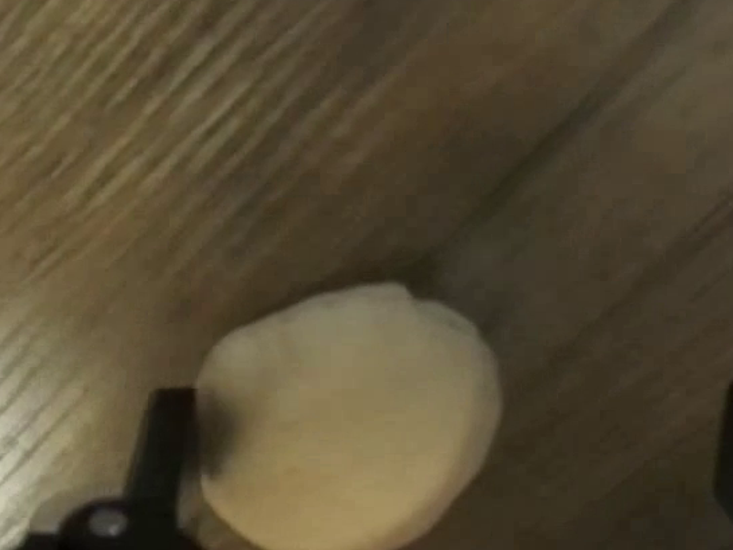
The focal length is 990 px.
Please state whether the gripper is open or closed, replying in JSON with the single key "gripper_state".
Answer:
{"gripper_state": "open"}
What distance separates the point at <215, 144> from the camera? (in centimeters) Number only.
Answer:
15.9
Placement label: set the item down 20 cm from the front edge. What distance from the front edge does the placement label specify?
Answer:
20 cm
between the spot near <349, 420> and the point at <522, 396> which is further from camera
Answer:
point at <522, 396>
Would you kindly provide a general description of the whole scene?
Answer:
A pale, rounded object rests on a brown surface with a visible wood grain. Dark gripper parts appear at the lower left and at the right edge of the view. The image is somewhat blurred, and a brighter patch of light falls on the surface at the left.
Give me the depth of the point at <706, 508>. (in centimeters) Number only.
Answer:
19.9
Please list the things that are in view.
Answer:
Pale rounded object, wood-grain surface, dark gripper fingers
